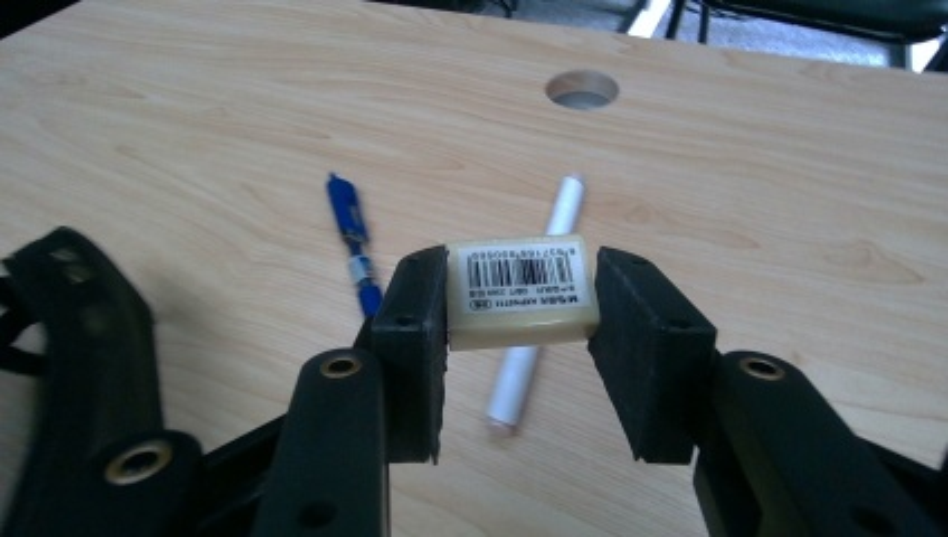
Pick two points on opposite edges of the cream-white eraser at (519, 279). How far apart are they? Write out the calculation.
Actual size ~ 1.9 cm
Endpoints: (517, 240), (524, 343)
Size in pixels = sqrt((524 - 517)**2 + (343 - 240)**2) = 103 px
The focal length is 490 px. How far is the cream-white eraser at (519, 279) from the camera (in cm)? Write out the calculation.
Distance from the camera = focal length * actual size / size in pixels = 490 * 1.9 / 103 = 9.0 cm
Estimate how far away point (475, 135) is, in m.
0.310
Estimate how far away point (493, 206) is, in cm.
26.8
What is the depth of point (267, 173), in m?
0.304
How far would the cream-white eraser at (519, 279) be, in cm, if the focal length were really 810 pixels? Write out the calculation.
Distance from the camera = focal length * actual size / size in pixels = 810 * 1.9 / 103 = 14.9 cm
